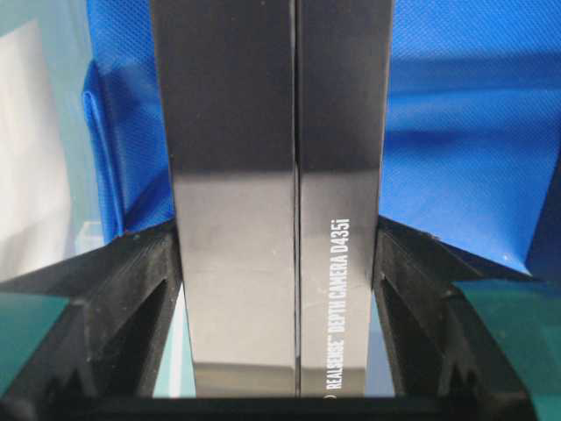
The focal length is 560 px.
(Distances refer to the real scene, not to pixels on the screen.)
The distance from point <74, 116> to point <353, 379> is 4.7 inches.
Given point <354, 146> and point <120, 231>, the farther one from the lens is point <120, 231>.
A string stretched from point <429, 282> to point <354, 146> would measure 1.6 inches.
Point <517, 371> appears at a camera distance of 3.5 inches.
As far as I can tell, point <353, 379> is 6.7 inches from the camera.
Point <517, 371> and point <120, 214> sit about 6.8 inches from each other.
